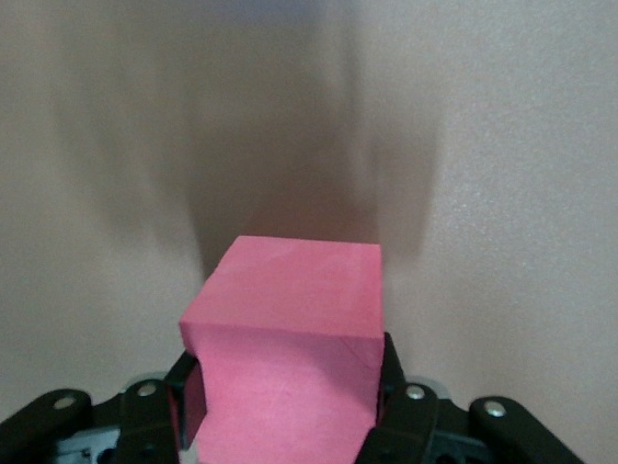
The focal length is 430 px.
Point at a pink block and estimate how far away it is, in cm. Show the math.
Pixel: (282, 327)
Edges: (189, 349), (381, 349)
Size in pixels = 381 - 189 = 192 px
Real size ≈ 5.7 cm
Distance from the camera = focal length × real size / size in pixels = 430 × 5.7 / 192 = 12.8 cm
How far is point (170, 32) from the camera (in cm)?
15.1
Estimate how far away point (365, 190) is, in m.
0.162
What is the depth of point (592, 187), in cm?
15.1
